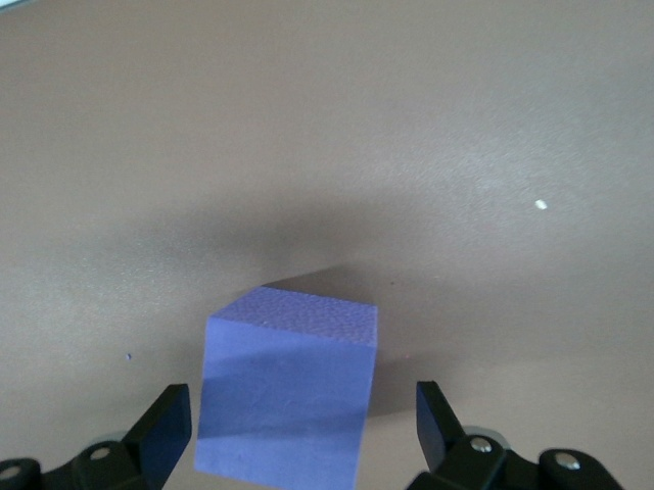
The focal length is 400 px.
the purple cube at (286, 393) left/right from fingers: Left 0.005 m
